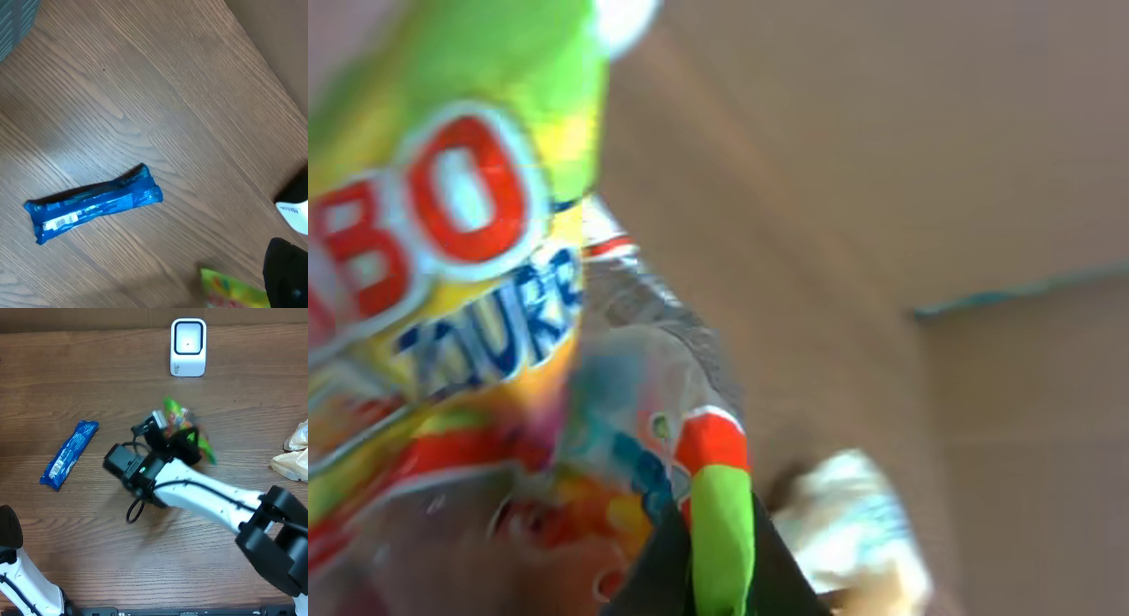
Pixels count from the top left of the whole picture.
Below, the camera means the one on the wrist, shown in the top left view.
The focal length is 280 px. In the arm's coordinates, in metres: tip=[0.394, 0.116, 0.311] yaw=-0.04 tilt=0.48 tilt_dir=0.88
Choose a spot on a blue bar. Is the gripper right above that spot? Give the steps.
Blue bar: pixel (93, 204)
Spot straight below the gripper: (47, 159)
Gap right in the picture ≈ 0.059 m
Gap up in the picture ≈ -0.060 m
Picture right, in the arm's axes = (cos(yaw), sin(yaw)) = (cos(-0.04), sin(-0.04)) = (0.999, -0.040)
Picture up, in the arm's axes = (-sin(yaw), cos(yaw)) = (0.040, 0.999)
Move = gap right × picture right + gap up × picture up = 0.059 × (0.999, -0.040) + (-0.060) × (0.040, 0.999) = (0.057, -0.062) m
Target = tip + move = (0.394, 0.116) + (0.057, -0.062) = (0.451, 0.054) m
Distance to move = √(0.057² + (-0.062)²) = 0.084 m
Lined up (within 0.02 m)? 0.084 ≥ 0.02, so no
